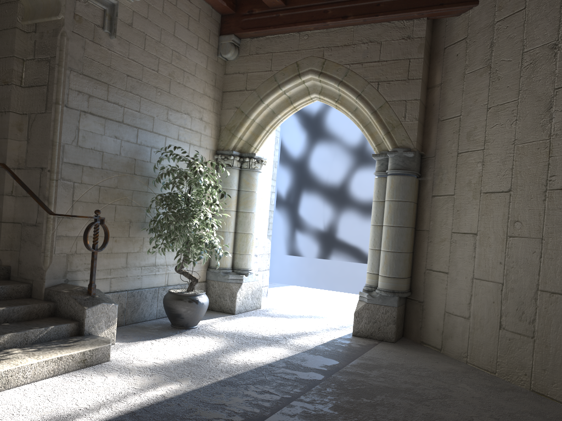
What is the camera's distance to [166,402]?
2543mm

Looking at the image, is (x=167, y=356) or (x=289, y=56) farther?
(x=289, y=56)

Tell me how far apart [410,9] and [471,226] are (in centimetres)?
199

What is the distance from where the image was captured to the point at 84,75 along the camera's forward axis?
3657mm

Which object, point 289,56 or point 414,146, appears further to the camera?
point 289,56

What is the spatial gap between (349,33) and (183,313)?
3053 mm

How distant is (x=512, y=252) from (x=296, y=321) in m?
2.29

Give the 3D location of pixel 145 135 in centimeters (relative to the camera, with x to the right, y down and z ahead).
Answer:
(-119, -86, 429)

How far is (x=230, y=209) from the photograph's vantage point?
5.25 meters

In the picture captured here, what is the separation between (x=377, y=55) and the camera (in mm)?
4540

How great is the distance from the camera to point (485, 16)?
155 inches

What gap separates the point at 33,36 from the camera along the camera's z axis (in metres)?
3.60

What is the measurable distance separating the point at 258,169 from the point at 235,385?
291 cm

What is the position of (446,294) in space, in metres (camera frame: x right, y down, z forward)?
(1.41, 0.52, 4.15)

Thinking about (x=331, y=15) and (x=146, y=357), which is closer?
(x=146, y=357)

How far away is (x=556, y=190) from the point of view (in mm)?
3193

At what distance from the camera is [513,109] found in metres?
3.59

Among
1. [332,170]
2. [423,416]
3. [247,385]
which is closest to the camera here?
[423,416]

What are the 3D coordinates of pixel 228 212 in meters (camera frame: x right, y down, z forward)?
(-0.56, -0.22, 5.24)

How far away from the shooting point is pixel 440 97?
14.5 ft

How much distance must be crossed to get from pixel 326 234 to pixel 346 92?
2456 millimetres

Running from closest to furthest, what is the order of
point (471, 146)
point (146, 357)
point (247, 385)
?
1. point (247, 385)
2. point (146, 357)
3. point (471, 146)

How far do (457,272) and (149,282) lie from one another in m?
2.72
